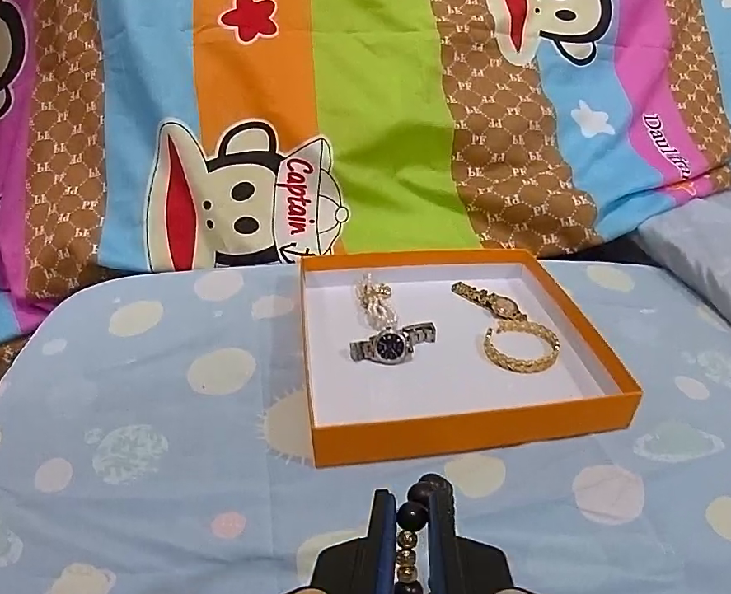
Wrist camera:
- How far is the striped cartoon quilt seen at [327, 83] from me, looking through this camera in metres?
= 0.525
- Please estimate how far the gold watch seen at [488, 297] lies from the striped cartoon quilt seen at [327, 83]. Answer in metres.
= 0.298
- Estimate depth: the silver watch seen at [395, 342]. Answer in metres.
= 0.352
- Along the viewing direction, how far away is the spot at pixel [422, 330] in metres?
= 0.375
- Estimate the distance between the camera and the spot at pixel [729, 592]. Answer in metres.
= 0.182
